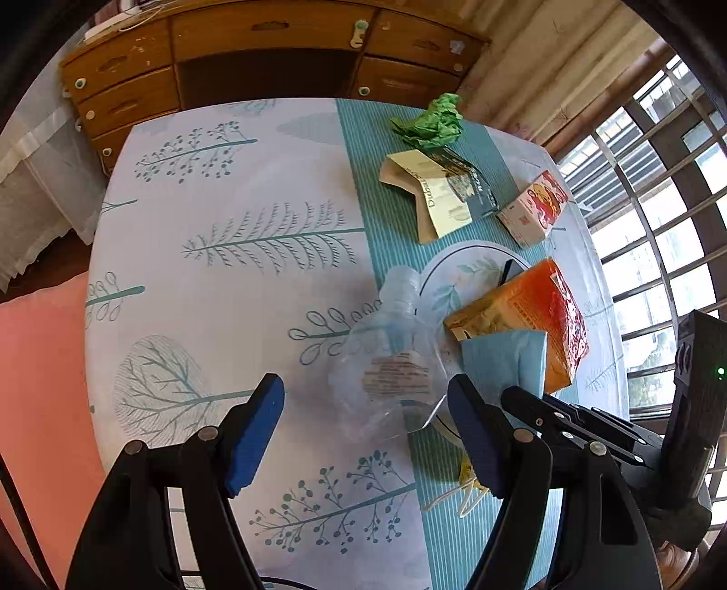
the spot at (x=211, y=217) depth estimate - 19.2 cm
distance from camera to the spot at (x=385, y=70) - 57.8 cm
range the spot at (x=167, y=106) to the spot at (x=533, y=339) - 92.7 cm
the spot at (x=533, y=339) camera depth - 16.7 cm
nearer the camera, the spot at (x=167, y=106) or the spot at (x=358, y=511) - The spot at (x=358, y=511)
viewer distance to the spot at (x=558, y=125) - 43.9 cm
